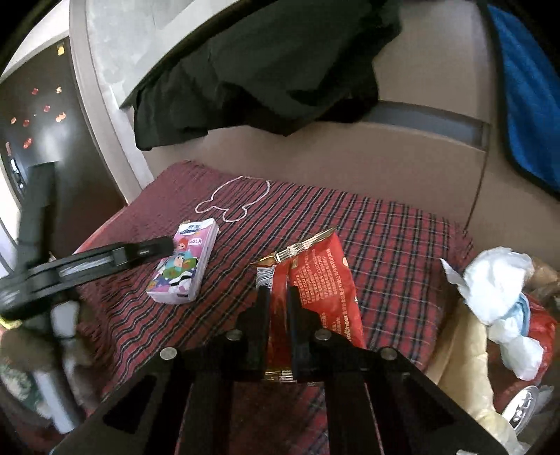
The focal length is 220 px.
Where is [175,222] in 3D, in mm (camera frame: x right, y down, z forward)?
(-164, -25, 316)

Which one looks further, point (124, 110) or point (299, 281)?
point (124, 110)

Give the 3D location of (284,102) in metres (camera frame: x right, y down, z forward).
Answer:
(0.006, -0.136, 0.186)

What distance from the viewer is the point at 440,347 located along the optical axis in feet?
0.375

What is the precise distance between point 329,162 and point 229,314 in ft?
0.699

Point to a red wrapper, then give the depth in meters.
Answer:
[326,280], 0.114 meters

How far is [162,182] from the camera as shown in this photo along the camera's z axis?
431 millimetres

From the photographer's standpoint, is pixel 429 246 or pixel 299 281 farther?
pixel 429 246

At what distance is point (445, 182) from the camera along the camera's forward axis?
17.4 centimetres

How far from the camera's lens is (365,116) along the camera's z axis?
0.634 ft

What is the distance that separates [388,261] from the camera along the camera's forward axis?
7.03 inches

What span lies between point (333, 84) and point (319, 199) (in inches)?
5.90

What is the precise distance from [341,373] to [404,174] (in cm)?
22.3

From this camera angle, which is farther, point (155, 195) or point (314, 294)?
point (155, 195)

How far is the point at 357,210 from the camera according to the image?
240mm

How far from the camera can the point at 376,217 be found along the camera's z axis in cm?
22.3

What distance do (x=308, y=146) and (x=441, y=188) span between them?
0.174 metres

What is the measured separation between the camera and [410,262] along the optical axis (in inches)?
6.73
